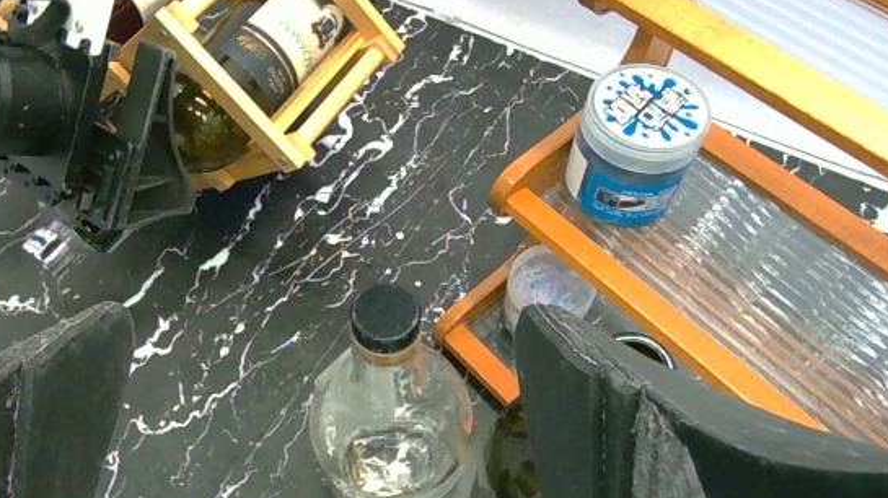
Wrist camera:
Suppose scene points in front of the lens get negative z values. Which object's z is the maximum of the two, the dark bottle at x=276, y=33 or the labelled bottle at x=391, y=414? the labelled bottle
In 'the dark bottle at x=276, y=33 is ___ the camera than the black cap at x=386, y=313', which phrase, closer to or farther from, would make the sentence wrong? closer to
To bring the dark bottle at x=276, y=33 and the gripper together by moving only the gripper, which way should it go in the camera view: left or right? left
